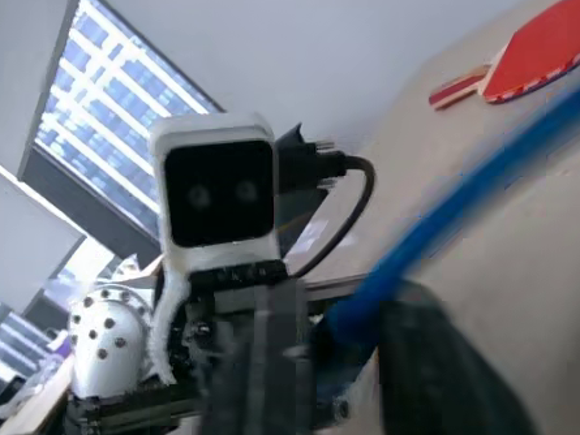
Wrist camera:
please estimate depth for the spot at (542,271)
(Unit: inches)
approx. 11.3 inches
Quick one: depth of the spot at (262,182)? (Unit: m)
approx. 0.199 metres
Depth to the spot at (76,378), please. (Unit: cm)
approx. 28.4 centimetres
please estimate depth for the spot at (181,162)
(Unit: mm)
approx. 187 millimetres
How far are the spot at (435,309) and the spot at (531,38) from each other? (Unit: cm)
approx. 51.1 centimetres
